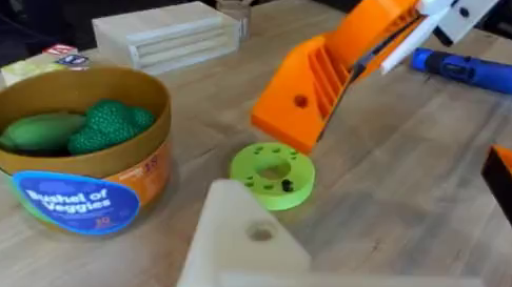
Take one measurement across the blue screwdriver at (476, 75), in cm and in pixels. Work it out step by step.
True span: about 4.4 cm
Edge pixels: (475, 85), (480, 59)
Span in pixels = sqrt((480 - 475)^2 + (85 - 59)^2) = 26 px
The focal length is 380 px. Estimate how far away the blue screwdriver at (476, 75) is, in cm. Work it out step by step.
Distance = focal length * true span / span in pixels = 380 * 4.4 / 26 = 64.3 cm
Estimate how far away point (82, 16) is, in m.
2.505
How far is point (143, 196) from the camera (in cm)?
32.4
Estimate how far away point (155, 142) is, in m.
0.309
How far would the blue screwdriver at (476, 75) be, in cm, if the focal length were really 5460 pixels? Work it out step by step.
Distance = focal length * true span / span in pixels = 5460 * 4.4 / 26 = 924.0 cm
